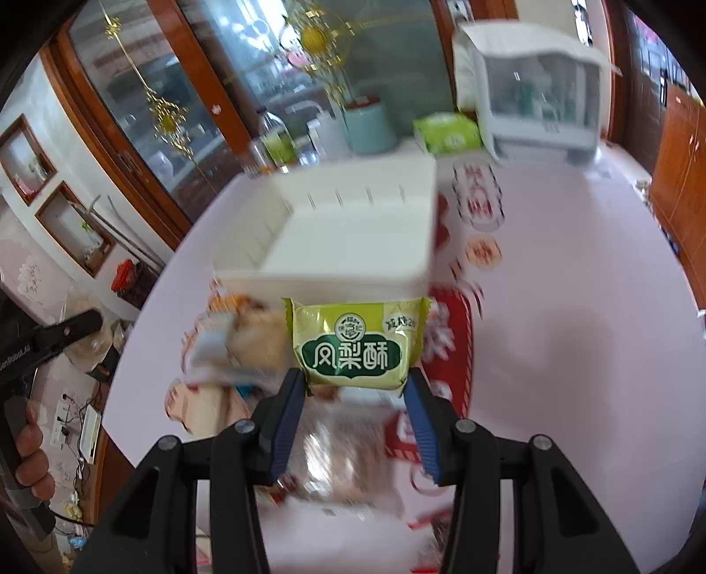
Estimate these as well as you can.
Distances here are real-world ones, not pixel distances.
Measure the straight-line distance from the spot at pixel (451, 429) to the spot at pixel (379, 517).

Approx. 0.213 meters

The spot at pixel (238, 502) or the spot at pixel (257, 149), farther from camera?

The spot at pixel (257, 149)

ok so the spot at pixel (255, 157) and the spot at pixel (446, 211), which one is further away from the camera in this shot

The spot at pixel (255, 157)

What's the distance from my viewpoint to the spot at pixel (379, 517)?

Approx. 0.201 meters

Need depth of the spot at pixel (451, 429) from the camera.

Approx. 0.072 meters

